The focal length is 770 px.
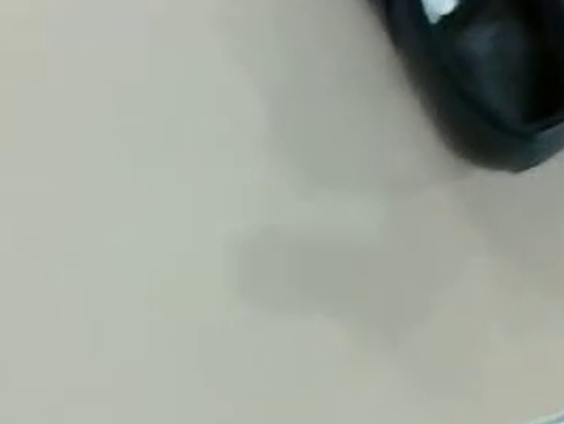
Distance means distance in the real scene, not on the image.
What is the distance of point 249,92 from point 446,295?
15.2 cm

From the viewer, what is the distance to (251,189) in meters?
0.408

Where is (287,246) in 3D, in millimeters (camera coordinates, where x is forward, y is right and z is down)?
(411, 3, 19)

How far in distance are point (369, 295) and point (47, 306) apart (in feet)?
0.585

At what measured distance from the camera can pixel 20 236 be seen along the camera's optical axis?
41.0 centimetres

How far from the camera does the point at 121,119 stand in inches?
15.97

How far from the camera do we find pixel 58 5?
1.314ft

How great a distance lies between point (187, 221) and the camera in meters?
0.410

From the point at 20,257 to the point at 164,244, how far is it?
8.3 centimetres

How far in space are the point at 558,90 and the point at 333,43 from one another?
0.417ft

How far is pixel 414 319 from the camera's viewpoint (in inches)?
16.31

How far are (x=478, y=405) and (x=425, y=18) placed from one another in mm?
218

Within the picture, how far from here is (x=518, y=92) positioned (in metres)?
0.343

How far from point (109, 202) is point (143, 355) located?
0.284ft

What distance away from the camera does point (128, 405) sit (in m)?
0.418

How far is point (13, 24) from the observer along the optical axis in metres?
0.401

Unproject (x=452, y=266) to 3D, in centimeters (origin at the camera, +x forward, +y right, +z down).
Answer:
(41.2, 9.3, 2.9)

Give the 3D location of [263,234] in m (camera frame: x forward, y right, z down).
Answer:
(0.410, -0.009, 0.012)
